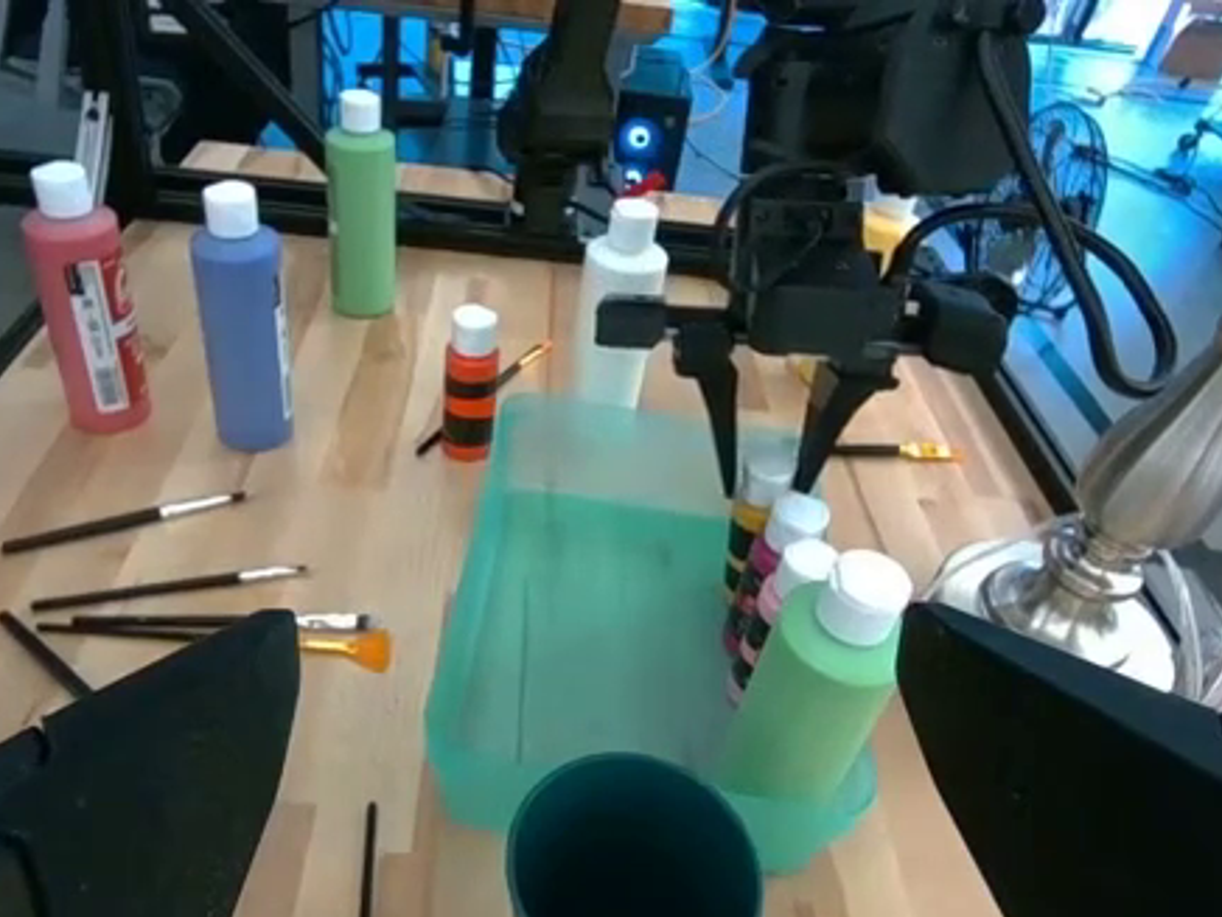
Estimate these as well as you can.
Q1. Using a camera frame where z increases straight out from the lens, is the z value of the dark green cup smaller than that of the green bottle @ (357,144)?
A1. yes

Q2. Tap the red bottle @ (71,225) on its side farthest from the dark green cup. Does it scoot right or left as the camera sees it?
A2. right

Q3. Sorting the dark green cup and the red bottle @ (71,225) by pixel row counted from the top, smallest first, which ends up first in the list: the dark green cup or the red bottle @ (71,225)?
A3. the red bottle

Q4. Which way does the green bottle @ (357,144) travel if it's shoved outward, away from the photo's middle, right or left?
A4. left

Q5. Between saying the red bottle @ (71,225) is on the photo's right and saying it is on the photo's left, which is the mistake, the second or the first?
A5. the first

Q6. After rotating the image 180 degrees, would the dark green cup be shown lower than the green bottle @ (357,144)?
A6. no

